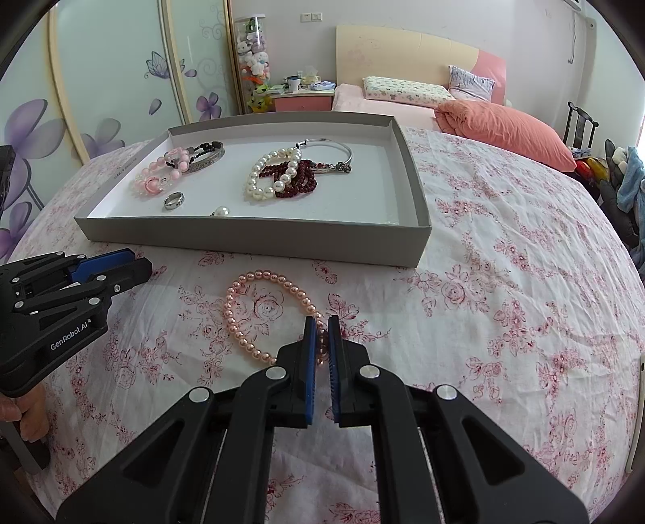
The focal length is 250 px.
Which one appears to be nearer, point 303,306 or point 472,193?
point 303,306

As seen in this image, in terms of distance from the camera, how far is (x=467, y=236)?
171 millimetres

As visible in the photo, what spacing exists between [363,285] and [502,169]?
0.28m

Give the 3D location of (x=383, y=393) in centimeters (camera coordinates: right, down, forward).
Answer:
(1.7, 3.7, 6.1)

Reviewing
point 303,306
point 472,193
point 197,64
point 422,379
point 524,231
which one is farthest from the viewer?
point 197,64

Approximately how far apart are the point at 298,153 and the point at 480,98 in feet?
6.92

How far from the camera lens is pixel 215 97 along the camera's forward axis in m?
1.47

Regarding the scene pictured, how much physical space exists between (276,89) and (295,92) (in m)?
0.16

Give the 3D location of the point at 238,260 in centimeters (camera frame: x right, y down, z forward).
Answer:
(-5.6, -0.1, 16.1)

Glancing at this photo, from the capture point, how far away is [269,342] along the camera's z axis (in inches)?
4.93

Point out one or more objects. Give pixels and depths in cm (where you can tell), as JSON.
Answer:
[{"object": "orange duvet", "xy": [504, 128], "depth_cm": 73.6}, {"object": "pink pearl bracelet", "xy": [258, 314]}, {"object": "grey shallow tray", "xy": [258, 238], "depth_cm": 14.7}]

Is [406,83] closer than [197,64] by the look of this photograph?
No

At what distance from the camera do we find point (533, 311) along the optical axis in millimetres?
125

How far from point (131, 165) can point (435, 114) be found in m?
1.51

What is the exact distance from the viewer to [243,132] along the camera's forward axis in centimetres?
28.7

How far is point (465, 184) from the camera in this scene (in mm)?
219

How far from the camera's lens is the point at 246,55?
138.2 cm

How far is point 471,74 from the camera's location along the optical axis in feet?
4.23
